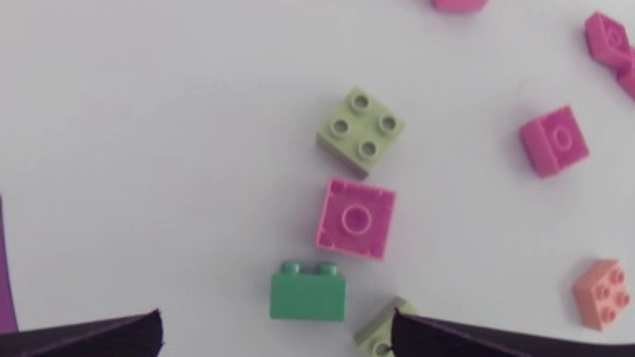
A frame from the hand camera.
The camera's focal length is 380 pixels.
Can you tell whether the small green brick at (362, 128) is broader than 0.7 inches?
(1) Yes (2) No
1
